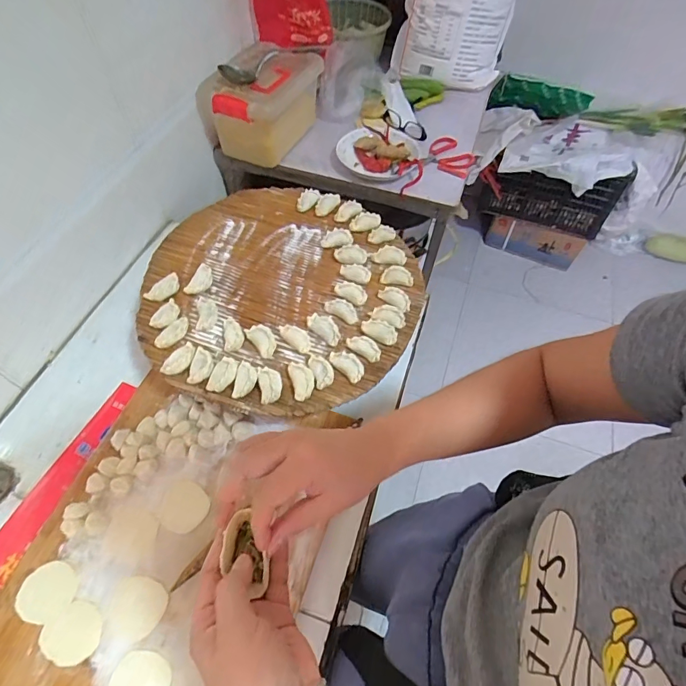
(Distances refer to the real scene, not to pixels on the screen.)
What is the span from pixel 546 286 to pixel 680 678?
1881 mm

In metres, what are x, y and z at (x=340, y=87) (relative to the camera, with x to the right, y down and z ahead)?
(-0.008, -0.678, 1.110)

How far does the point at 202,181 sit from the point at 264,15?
443mm

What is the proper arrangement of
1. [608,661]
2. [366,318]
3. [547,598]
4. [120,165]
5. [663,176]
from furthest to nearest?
[663,176] → [120,165] → [366,318] → [547,598] → [608,661]

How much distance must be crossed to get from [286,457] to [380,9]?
167.9 cm

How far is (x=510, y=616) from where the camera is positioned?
314mm

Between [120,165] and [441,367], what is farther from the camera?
[441,367]

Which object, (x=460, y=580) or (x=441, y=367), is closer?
(x=460, y=580)

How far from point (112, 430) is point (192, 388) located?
0.171m

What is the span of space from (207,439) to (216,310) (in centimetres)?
20.0

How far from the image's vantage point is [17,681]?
48.6cm

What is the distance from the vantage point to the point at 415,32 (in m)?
1.170

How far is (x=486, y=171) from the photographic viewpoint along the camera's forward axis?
1609mm

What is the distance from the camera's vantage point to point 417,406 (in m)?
0.366

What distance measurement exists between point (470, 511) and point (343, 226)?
21.09 inches

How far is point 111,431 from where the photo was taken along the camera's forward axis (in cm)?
65.3

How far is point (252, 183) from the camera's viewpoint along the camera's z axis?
114.3 centimetres

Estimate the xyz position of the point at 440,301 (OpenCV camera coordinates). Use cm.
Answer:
(43.7, -18.6, 187.2)

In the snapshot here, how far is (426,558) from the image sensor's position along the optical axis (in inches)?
16.89

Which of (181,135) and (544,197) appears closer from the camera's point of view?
(181,135)

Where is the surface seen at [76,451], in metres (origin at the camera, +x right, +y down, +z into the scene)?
(-0.420, 0.171, 0.659)

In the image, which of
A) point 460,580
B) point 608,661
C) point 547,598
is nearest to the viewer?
point 608,661

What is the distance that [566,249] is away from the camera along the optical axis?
181.2 cm
